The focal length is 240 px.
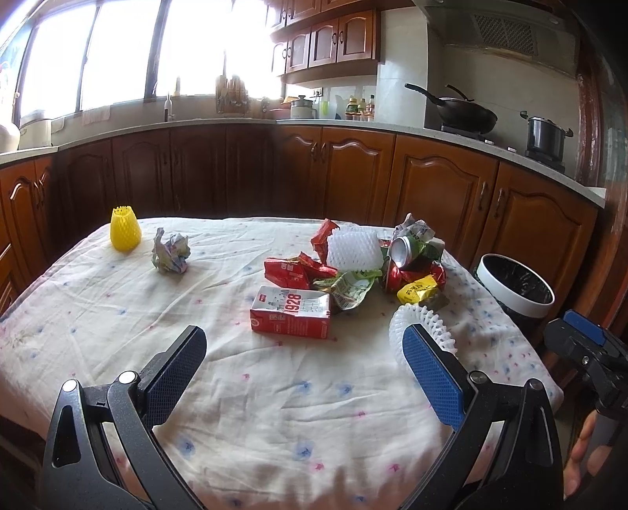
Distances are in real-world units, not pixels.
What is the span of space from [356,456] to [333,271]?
8.73 inches

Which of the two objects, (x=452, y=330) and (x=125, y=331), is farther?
(x=452, y=330)

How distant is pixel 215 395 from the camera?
17.4 cm

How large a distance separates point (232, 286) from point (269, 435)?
0.20 meters

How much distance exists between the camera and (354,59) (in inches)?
42.77

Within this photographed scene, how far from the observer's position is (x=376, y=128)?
904 mm

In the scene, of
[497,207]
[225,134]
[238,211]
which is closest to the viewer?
[497,207]

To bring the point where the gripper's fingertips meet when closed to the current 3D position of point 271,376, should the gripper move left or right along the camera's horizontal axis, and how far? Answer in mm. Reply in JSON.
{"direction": "left", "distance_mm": 27}

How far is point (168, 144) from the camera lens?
1.08 meters

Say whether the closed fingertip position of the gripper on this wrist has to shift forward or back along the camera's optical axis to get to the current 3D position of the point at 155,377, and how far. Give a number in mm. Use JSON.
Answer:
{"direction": "back", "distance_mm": 65}

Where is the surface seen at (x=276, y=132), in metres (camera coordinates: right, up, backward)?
(-0.171, 0.827, -1.439)

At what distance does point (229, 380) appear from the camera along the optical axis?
0.19m

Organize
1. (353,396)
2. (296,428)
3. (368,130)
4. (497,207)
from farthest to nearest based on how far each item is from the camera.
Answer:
(368,130), (497,207), (353,396), (296,428)

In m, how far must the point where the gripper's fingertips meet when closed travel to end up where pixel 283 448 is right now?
0.11

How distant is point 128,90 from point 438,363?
7.052ft

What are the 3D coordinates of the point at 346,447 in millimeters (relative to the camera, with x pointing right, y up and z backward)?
(34, -145, -140)

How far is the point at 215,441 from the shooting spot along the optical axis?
0.452 feet

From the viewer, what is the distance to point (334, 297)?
0.877 ft

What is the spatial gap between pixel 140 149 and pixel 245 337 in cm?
128.4

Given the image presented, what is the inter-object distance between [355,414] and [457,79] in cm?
161.4

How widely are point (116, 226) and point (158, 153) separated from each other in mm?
982

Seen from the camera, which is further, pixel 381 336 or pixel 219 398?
pixel 381 336

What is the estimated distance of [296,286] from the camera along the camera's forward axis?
28.7cm

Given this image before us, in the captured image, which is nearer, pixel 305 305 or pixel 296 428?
pixel 296 428

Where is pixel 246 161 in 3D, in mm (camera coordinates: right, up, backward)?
(-354, 609, -1429)

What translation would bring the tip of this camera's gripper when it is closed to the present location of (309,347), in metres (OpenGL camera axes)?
(0.008, -0.056, -0.103)

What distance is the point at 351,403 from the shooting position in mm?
178
